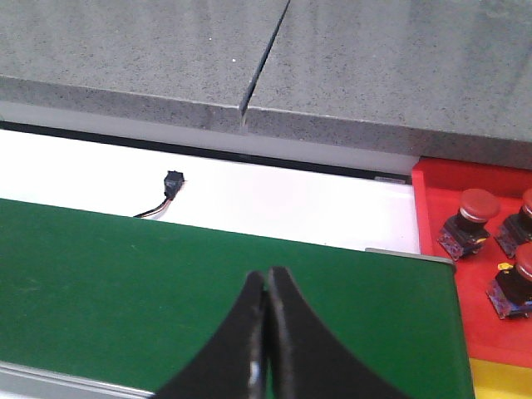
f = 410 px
To align with the gripper, the red tray at [503, 341] must be shifted in the image frame to the left.
Considering only the image's vertical axis, the way the red tray at [503, 341] lies from the red button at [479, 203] is down.
Horizontal side of the fingertips where the red button appears: right
